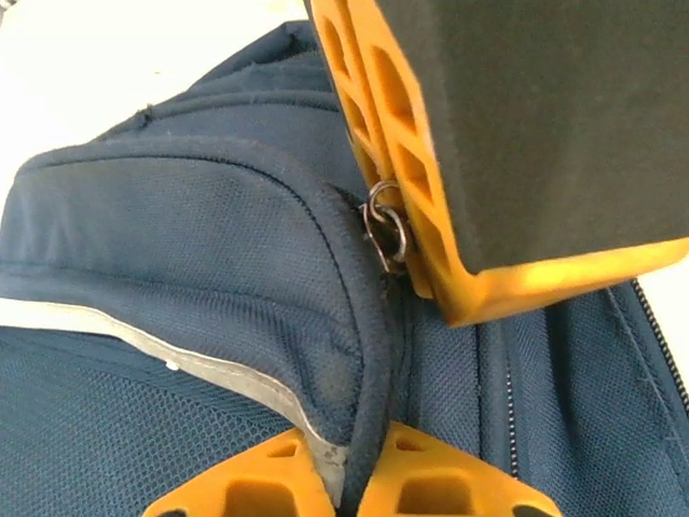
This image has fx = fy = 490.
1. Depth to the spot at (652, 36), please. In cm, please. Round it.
4 centimetres
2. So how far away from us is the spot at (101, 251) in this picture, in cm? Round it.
13 centimetres
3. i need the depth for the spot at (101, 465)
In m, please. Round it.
0.13 metres
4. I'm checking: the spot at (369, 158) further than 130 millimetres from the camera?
No
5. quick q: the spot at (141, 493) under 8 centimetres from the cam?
No
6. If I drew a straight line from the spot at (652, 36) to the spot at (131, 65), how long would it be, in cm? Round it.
40 centimetres
